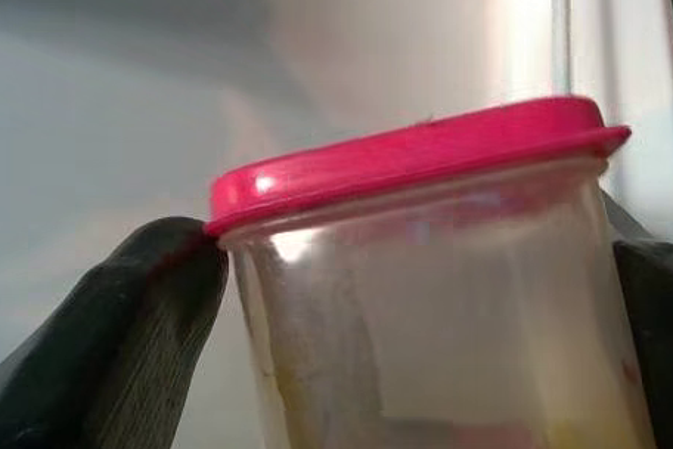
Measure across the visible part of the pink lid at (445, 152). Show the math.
True size: about 5.3 cm
Edges: (211, 199), (602, 122)
Size in pixels = sqrt((602 - 211)^2 + (199 - 122)^2) = 399 px
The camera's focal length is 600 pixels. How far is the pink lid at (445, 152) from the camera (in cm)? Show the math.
Distance = focal length * true size / size in pixels = 600 * 5.3 / 399 = 8.0 cm
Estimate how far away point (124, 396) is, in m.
0.064
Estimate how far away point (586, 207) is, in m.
0.084
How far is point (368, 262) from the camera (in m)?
0.084
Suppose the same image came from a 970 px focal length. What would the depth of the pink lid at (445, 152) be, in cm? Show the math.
Distance = focal length * true size / size in pixels = 970 * 5.3 / 399 = 12.9 cm
